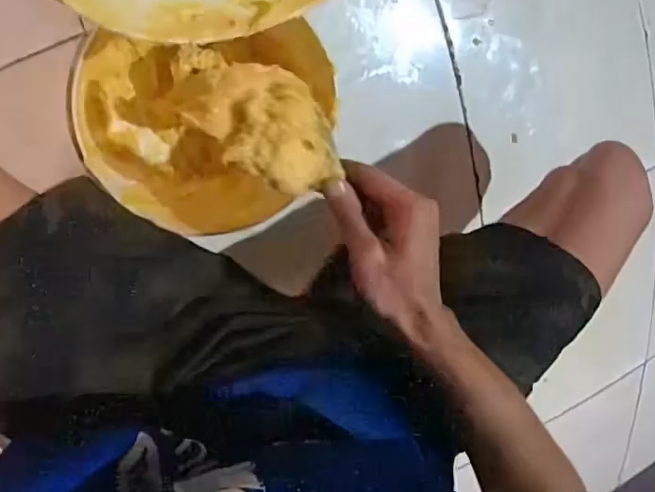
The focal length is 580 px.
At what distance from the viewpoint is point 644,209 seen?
1.806 feet

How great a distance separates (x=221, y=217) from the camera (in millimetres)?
531

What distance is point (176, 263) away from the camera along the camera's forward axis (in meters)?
0.437

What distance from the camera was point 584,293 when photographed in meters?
0.526

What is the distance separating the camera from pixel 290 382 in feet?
1.331

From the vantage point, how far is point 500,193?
78.0 cm

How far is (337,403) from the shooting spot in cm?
41.1

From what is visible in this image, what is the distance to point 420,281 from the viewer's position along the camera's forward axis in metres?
0.403
